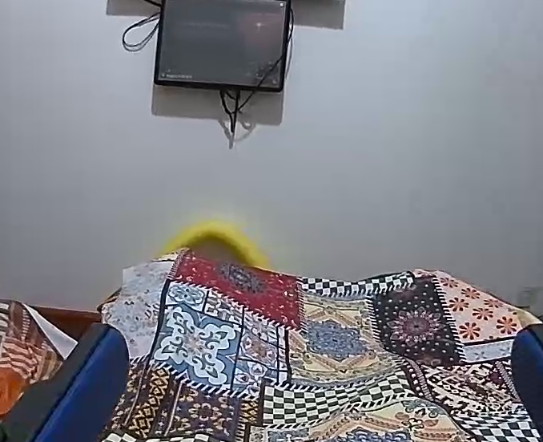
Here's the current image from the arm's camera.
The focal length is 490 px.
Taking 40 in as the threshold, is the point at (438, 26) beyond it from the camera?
Yes.
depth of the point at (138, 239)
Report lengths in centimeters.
Roughly 162 cm.
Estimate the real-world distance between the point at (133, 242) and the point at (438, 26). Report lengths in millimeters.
Straight line: 1272 mm.
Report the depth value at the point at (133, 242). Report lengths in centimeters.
Roughly 162 cm.
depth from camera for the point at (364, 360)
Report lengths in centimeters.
About 78 cm from the camera.
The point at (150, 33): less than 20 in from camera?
No.
